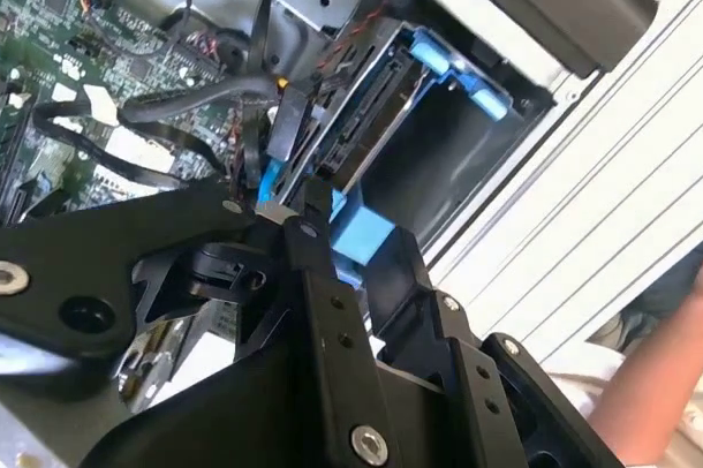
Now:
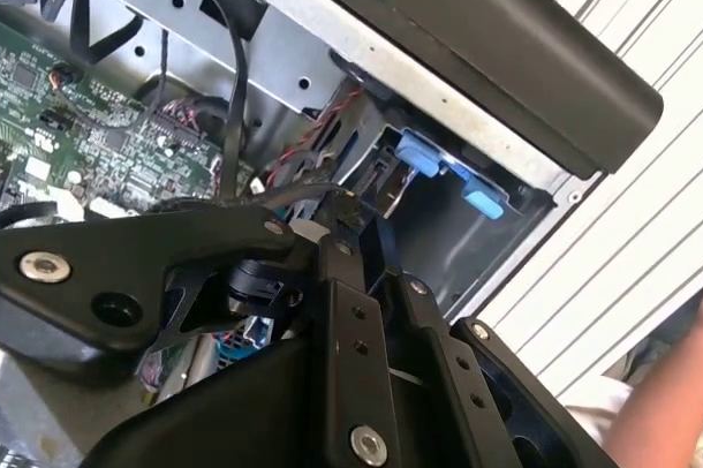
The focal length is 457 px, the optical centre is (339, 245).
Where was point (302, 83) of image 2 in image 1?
[323, 1]
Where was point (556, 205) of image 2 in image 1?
[555, 104]
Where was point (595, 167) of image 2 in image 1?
[593, 65]
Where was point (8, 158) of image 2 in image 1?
[36, 84]
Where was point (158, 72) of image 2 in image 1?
[183, 5]
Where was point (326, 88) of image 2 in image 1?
[346, 6]
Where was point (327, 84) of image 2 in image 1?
[348, 2]
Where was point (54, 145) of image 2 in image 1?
[81, 73]
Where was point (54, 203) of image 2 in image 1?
[88, 103]
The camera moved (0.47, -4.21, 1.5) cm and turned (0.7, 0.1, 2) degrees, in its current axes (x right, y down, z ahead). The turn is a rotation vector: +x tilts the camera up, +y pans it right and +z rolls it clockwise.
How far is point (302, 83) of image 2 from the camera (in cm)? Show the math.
Same point in image 1: (323, 1)
Lens distortion: small
Without the rotation = (323, 1) rotated by (-0.7, -0.1, -2) degrees = (314, 9)
Disparity in y = 9 - 83 = -74 px
Pixels from centre = 9 - 245 = -236 px
Depth = (focal length · move down - pixels from centre · move ahead) / disparity = (457 · (-4.21) - (-236) · 1.5) / (-74) = (-1923.97 - (-354)) / (-74) = -1569.97 / (-74) = 21.2 cm
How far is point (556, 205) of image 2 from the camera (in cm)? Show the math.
Same point in image 1: (555, 104)
Lens distortion: small
Without the rotation = (555, 104) rotated by (-0.7, -0.1, -2) degrees = (548, 103)
Disparity in y = 103 - 205 = -102 px
Pixels from centre = 103 - 245 = -142 px
Depth = (focal length · move down - pixels from centre · move ahead) / disparity = (457 · (-4.21) - (-142) · 1.5) / (-102) = (-1923.97 - (-213)) / (-102) = -1710.97 / (-102) = 16.8 cm
